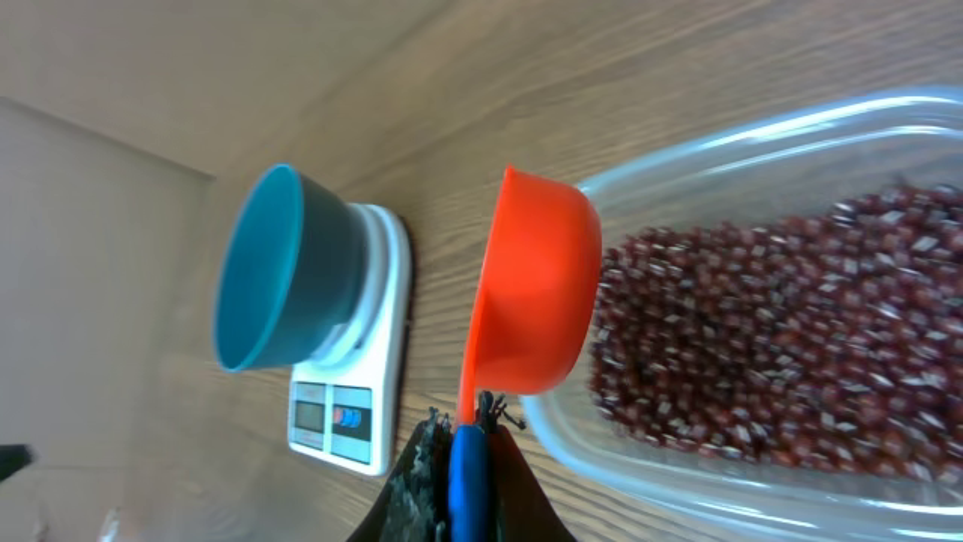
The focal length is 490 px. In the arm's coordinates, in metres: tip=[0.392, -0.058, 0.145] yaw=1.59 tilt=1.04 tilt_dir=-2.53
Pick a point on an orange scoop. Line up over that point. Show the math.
Orange scoop: at (530, 351)
Where the gripper would land: (704, 453)
Offset right in the picture ≈ 0.001 m
Offset up in the picture ≈ 0.021 m
Picture right, in the arm's axes = (cos(yaw), sin(yaw)) = (cos(1.59), sin(1.59)) = (-0.019, 1.000)
Picture up, in the arm's axes = (-sin(yaw), cos(yaw)) = (-1.000, -0.019)
Move = offset right × picture right + offset up × picture up = 0.001 × (-0.019, 1.000) + 0.021 × (-1.000, -0.019) = (-0.021, 0.001) m
Target = tip + move = (0.392, -0.058) + (-0.021, 0.001) = (0.371, -0.057) m
Length of the move = √((-0.021)² + 0.001²) = 0.021 m
Lined up to begin with (within 0.02 m)? 0.021 ≥ 0.02, so no
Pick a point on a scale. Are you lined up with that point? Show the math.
Scale: at (342, 404)
Where the gripper would land: (704, 453)
Offset right in the picture ≈ -0.291 m
Offset up in the picture ≈ 0.038 m
Picture right, in the arm's axes = (cos(yaw), sin(yaw)) = (cos(1.59), sin(1.59)) = (-0.019, 1.000)
Picture up, in the arm's axes = (-sin(yaw), cos(yaw)) = (-1.000, -0.019)
Move = offset right × picture right + offset up × picture up = -0.291 × (-0.019, 1.000) + 0.038 × (-1.000, -0.019) = (-0.032, -0.292) m
Target = tip + move = (0.392, -0.058) + (-0.032, -0.292) = (0.360, -0.350) m
Length of the move = √((-0.032)² + (-0.292)²) = 0.294 m
Lined up (within 0.02 m)? 0.294 ≥ 0.02, so no
